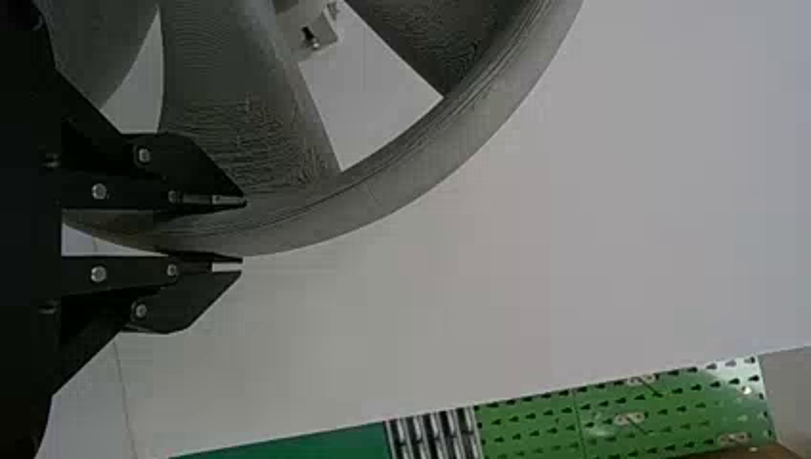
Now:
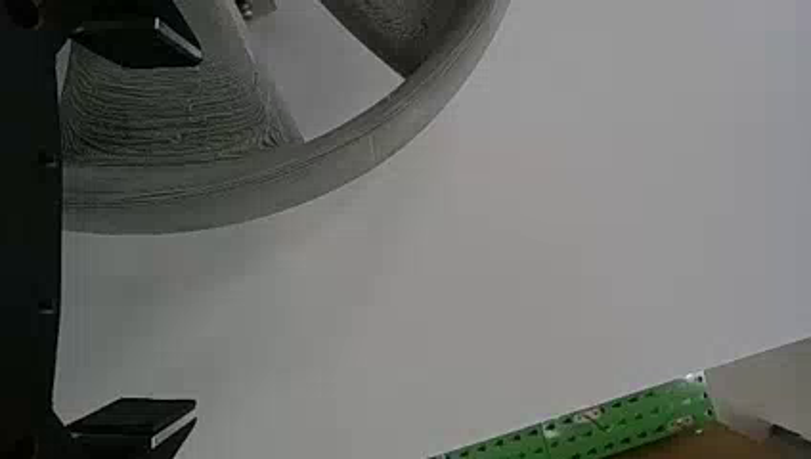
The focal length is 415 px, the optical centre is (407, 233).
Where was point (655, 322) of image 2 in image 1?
[646, 321]
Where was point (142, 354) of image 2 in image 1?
[226, 308]
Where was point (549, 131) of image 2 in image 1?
[561, 148]
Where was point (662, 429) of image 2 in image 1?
[711, 442]
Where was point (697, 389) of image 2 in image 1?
[755, 404]
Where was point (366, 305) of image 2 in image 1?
[395, 285]
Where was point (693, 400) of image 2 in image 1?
[750, 417]
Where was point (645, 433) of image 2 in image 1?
[692, 443]
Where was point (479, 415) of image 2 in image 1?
[482, 384]
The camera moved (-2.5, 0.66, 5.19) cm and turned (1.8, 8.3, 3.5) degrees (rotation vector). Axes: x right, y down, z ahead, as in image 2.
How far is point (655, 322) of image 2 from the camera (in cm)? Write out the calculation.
Same point in image 1: (646, 321)
Lens distortion: small
With the camera's turn undone = (646, 321) rotated by (-1.8, -8.3, -3.5) degrees = (578, 316)
Shift in x = 578 − 655 = -77 px
Pixels from centre = 578 − 407 = 171 px
Depth = (focal length × move right − pixels from centre × move ahead) / shift = (415 × (-2.5) − 171 × 5.19) / (-77) = (-1037.5 − 887.49) / (-77) = -1924.99 / (-77) = 25.0 cm
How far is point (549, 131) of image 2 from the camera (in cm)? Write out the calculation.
Same point in image 1: (561, 148)
Lens distortion: small
With the camera's turn undone = (561, 148) rotated by (-1.8, -8.3, -3.5) degrees = (490, 158)
Shift in x = 490 − 549 = -59 px
Pixels from centre = 490 − 407 = 83 px
Depth = (focal length × move right − pixels from centre × move ahead) / shift = (415 × (-2.5) − 83 × 5.19) / (-59) = (-1037.5 − 430.77) / (-59) = -1468.27 / (-59) = 24.9 cm
